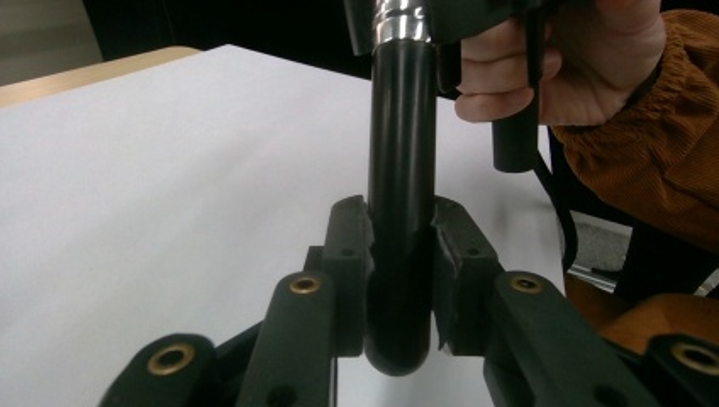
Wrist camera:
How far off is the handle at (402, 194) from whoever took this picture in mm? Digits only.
83
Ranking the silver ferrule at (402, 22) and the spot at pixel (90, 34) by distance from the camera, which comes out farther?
spot at pixel (90, 34)
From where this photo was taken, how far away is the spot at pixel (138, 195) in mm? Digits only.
264
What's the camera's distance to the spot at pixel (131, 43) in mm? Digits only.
1213
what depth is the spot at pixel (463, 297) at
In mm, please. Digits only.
71
